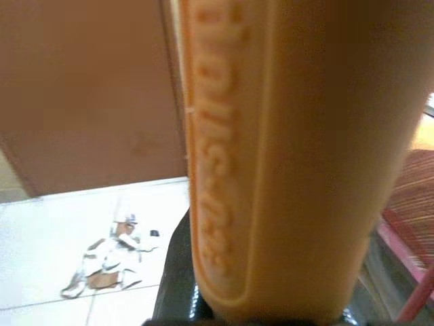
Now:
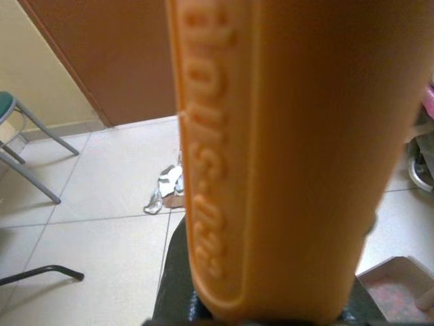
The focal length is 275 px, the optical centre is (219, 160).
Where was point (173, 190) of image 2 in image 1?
[101, 267]
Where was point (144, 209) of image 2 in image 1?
[62, 292]
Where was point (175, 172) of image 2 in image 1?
[104, 247]
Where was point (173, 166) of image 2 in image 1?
[104, 239]
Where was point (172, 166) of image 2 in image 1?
[102, 240]
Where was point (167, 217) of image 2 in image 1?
[91, 301]
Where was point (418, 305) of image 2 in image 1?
out of view
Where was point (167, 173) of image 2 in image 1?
[96, 248]
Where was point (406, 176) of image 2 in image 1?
hidden
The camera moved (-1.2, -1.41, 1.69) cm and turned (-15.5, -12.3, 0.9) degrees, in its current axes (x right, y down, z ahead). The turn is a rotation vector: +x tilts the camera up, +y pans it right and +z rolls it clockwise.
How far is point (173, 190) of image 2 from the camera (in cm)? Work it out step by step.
Match in image 1: (101, 267)
Lens distortion: small
With the camera's turn undone = (101, 267) rotated by (15.5, 12.3, -0.9) degrees = (172, 185)
Shift in y = 185 - 190 = -5 px, too small to triangulate
Estimated depth ≈ 107.7 cm
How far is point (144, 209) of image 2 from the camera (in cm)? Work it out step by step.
Match in image 1: (62, 292)
Lens distortion: small
With the camera's turn undone = (62, 292) rotated by (15.5, 12.3, -0.9) degrees = (143, 204)
Shift in y = 204 - 209 = -5 px, too small to triangulate
Estimated depth ≈ 106.1 cm
